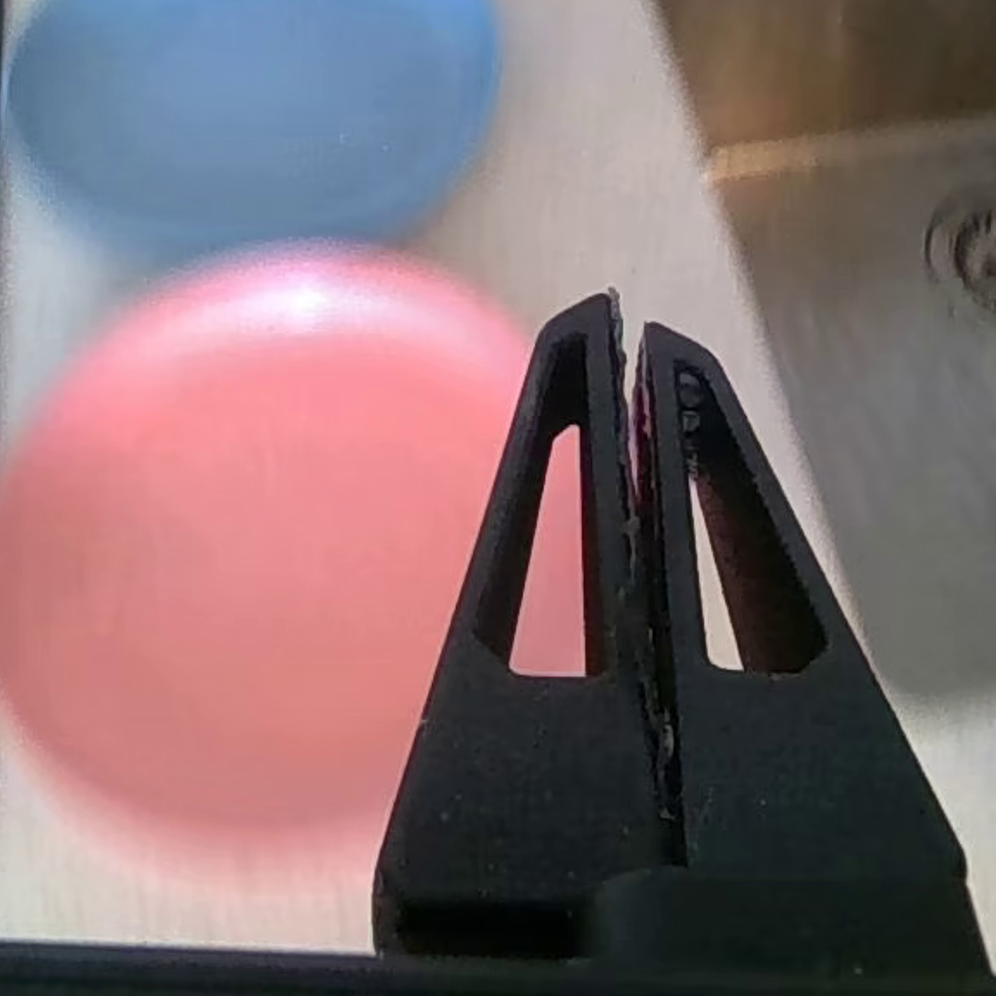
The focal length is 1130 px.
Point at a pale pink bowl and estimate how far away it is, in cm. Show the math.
Location: (240, 489)
Edge pixels: (133, 824), (315, 251)
Span in the image = √((315 − 133)² + (824 − 251)²) = 601 px
True span ≈ 20.1 cm
Distance = focal length × true span / span in the image = 1130 × 20.1 / 601 = 37.8 cm
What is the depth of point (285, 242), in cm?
43.7
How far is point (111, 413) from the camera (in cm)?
39.0
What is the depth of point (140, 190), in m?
0.447
